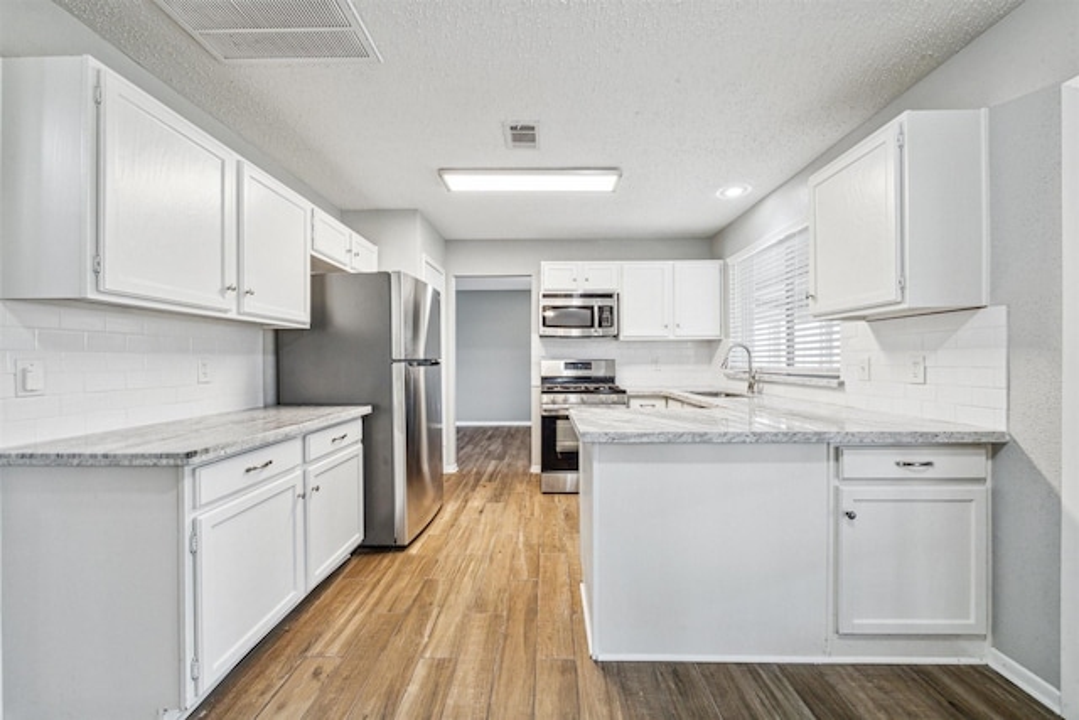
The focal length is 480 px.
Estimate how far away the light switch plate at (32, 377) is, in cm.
154.0
